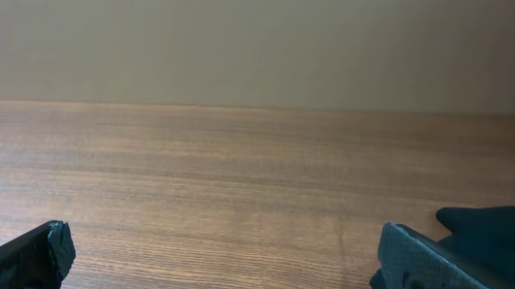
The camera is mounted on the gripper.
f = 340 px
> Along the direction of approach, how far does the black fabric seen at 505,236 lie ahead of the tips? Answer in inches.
6.4
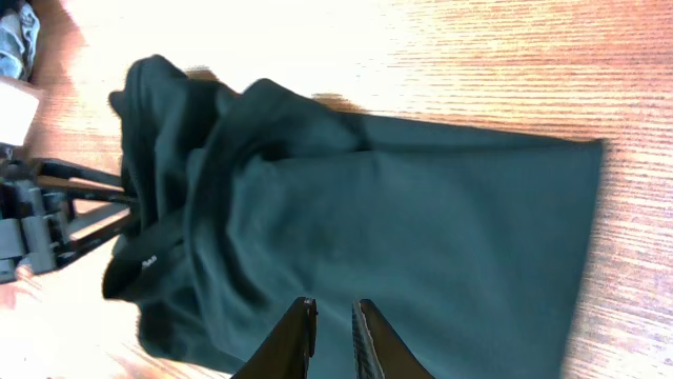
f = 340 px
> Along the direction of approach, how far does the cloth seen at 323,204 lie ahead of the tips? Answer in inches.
5.1
